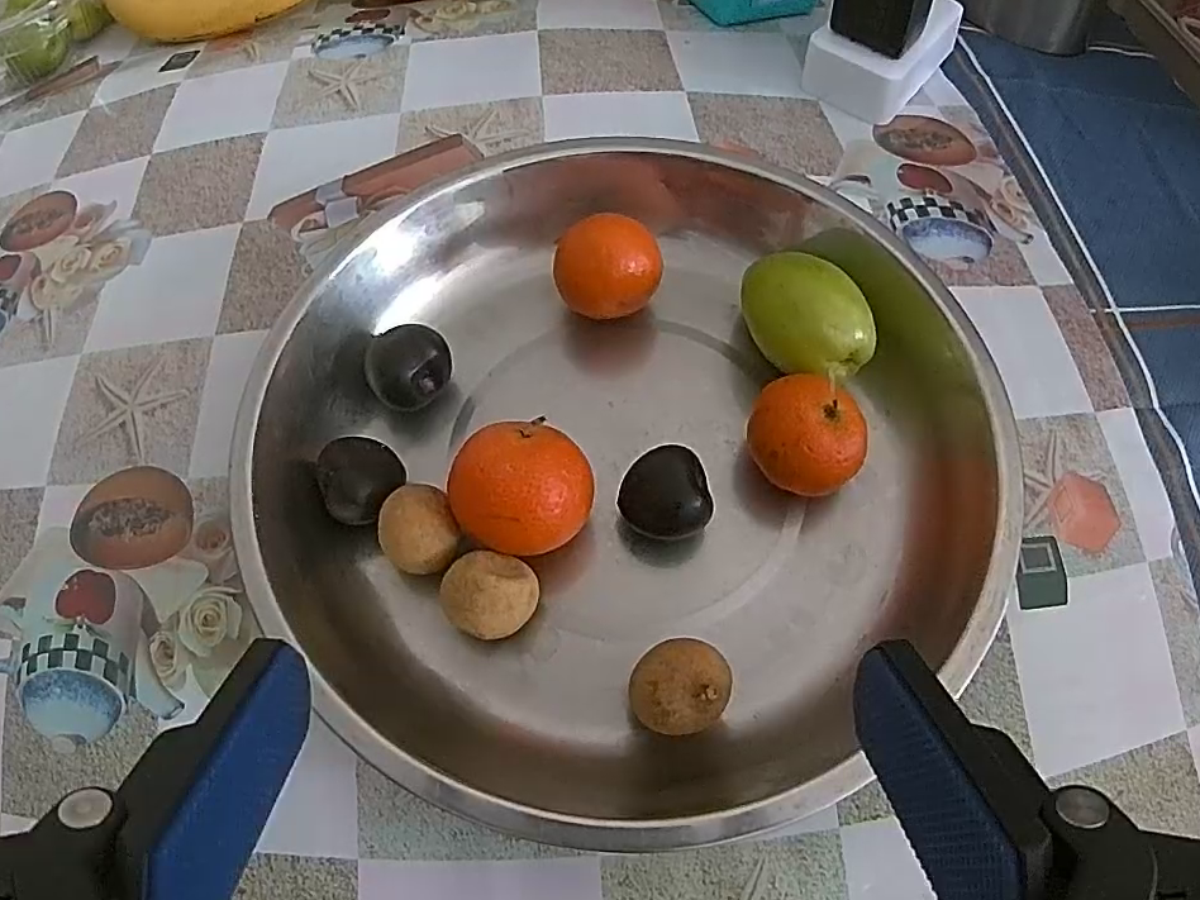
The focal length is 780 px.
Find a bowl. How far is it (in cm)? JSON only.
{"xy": [519, 732], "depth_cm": 20.3}
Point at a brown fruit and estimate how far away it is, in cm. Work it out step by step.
Position in the image: (681, 686)
Edge pixels: (629, 687), (731, 687)
Apparent size = 731 - 629 = 102 px
True size ≈ 2.6 cm
Distance from the camera = focal length * true size / apparent size = 780 * 2.6 / 102 = 19.9 cm
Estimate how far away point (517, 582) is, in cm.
20.8
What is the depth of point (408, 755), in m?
0.172
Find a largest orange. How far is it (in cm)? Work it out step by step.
Position in the image: (519, 486)
Edge pixels: (461, 448), (580, 527)
Apparent size = sqrt((580 - 461)^2 + (527 - 448)^2) = 143 px
True size ≈ 3.9 cm
Distance from the camera = focal length * true size / apparent size = 780 * 3.9 / 143 = 21.3 cm
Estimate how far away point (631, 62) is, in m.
0.350
